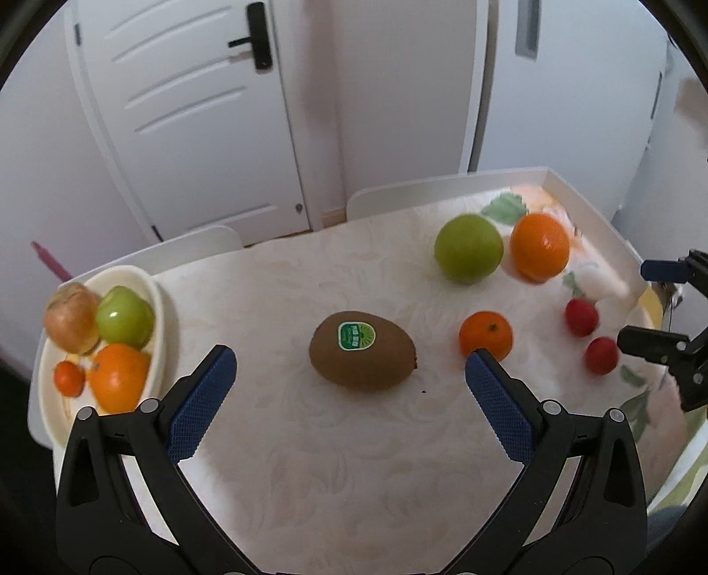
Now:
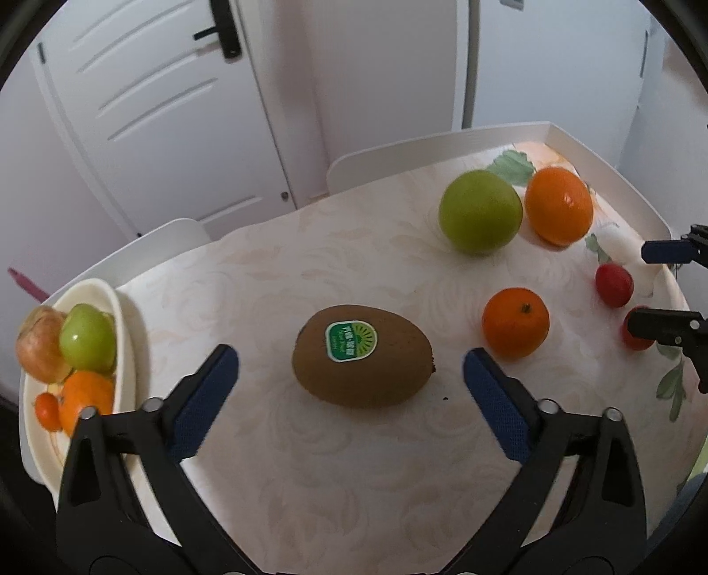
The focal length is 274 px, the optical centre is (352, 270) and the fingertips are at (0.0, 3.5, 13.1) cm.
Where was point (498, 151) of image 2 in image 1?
[496, 193]
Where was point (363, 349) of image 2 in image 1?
[365, 342]
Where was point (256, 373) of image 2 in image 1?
[277, 358]
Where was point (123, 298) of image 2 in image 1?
[158, 286]
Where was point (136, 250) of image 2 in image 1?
[172, 247]
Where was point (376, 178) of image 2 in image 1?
[387, 211]
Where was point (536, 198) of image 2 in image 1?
[519, 240]
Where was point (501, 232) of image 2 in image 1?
[482, 266]
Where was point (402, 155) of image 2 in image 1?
[411, 193]
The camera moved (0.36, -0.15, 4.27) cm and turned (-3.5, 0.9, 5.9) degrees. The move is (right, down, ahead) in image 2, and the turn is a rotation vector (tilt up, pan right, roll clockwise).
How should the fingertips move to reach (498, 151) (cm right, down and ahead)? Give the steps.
Same point in image 1: (496, 193)
Lens distortion: too large to triangulate
Depth ≈ 22.6 cm
Right of the camera ≈ 14.6 cm
Down from the camera ≈ -11.9 cm
From the fingertips = (right, down, depth) − fingertips = (14.6, -11.9, 22.6) − (0.0, 3.5, 13.1) = (14.6, -15.4, 9.5) cm
Would closing now pinch that exact spot? no
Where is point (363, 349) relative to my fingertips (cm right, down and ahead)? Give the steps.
Same point in image 1: (365, 342)
Lens distortion: small
Corrected for the turn = (365, 342) rotated by (3.5, -0.9, -5.9) degrees = (367, 323)
Shift in y = 323 − 349 = -26 px
Pixels from centre = 323 − 270 = 53 px
Depth = (focal length × move down − pixels from centre × move ahead) ÷ shift = (274 × (-0.15) − 53 × 4.27) ÷ (-26) = (-41.1 − 226.31) ÷ (-26) = -267.41 ÷ (-26) = 10.3 cm
Right of the camera = (x − centre x) × depth ÷ focal length = (363 − 352) × 10.3 ÷ 274 = 0.4 cm
Down from the camera = (y − centre y) × depth ÷ focal length = (349 − 270) × 10.3 ÷ 274 = 3.0 cm
From the fingertips = (right, down, depth) − fingertips = (0.4, 3.0, 10.3) − (0.0, 3.5, 13.1) = (0.4, -0.5, -2.8) cm
Would closing now pinch that exact spot? maybe
